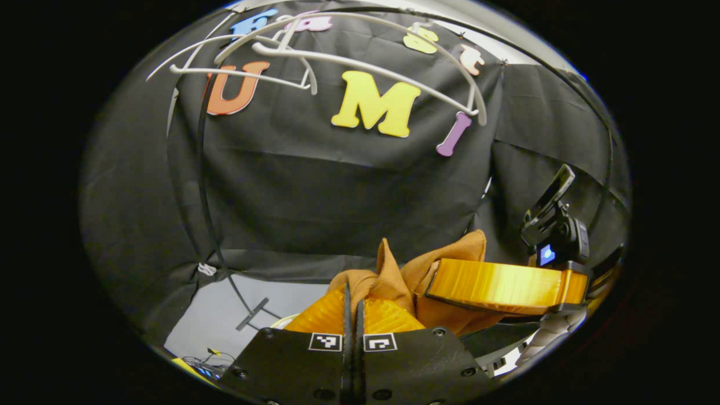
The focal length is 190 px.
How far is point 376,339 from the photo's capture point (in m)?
0.061

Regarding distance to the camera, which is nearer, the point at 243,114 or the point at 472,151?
the point at 243,114

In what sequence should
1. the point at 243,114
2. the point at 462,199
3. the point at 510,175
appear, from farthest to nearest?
the point at 462,199 → the point at 510,175 → the point at 243,114

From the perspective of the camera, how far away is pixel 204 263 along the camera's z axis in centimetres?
71.8

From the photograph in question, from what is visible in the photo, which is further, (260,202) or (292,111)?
(260,202)

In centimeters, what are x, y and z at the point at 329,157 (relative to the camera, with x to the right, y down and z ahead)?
(-12.3, -21.3, 73.2)

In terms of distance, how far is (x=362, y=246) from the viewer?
1000 millimetres

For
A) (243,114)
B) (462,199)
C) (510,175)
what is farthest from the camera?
(462,199)

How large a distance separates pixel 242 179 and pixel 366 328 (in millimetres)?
833

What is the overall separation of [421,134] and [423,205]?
411 millimetres

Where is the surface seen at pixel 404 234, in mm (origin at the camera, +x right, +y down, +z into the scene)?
(247, 201, 988)

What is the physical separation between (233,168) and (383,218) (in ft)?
2.539

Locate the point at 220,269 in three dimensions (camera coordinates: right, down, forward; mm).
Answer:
(-817, 441, 783)

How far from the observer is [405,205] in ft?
3.005

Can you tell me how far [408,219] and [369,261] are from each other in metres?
0.363

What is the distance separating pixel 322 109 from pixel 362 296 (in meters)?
0.733

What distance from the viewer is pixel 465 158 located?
2.655ft

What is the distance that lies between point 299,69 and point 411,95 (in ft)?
1.566

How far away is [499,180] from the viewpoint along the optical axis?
2.542 feet

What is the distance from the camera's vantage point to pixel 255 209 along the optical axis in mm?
773

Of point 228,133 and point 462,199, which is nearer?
point 228,133

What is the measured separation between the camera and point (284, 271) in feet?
2.946

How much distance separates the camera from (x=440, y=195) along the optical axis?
2.977 ft
